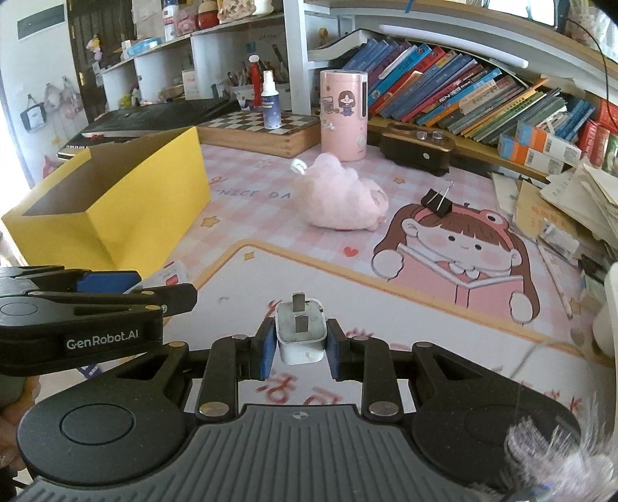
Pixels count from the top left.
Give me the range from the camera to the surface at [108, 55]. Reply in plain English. That's 121.0 cm.
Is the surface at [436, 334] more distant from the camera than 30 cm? no
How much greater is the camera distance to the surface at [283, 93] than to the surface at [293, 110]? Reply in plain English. 12.7 cm, approximately.
